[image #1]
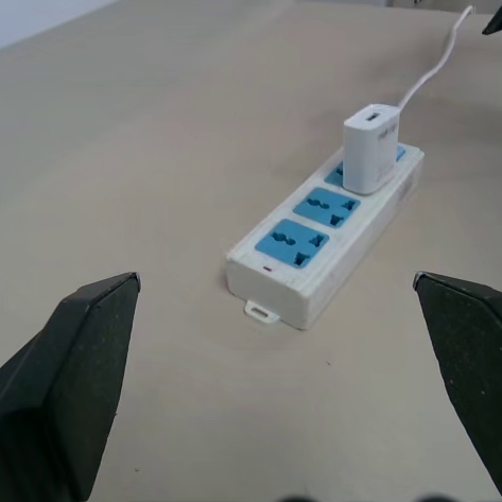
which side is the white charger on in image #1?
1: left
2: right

2

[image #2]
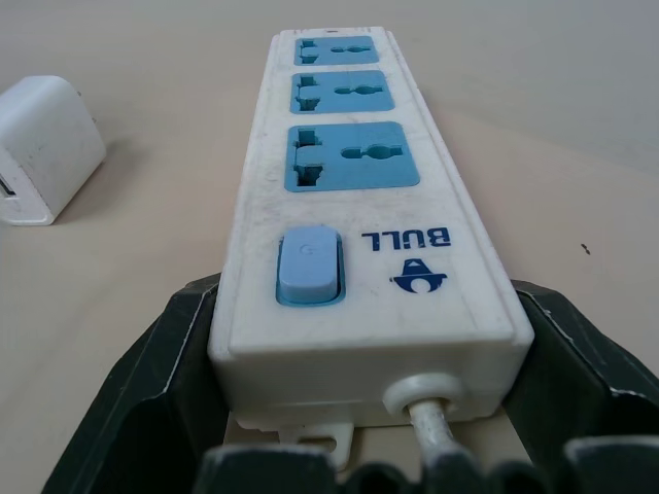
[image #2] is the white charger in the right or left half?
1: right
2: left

2

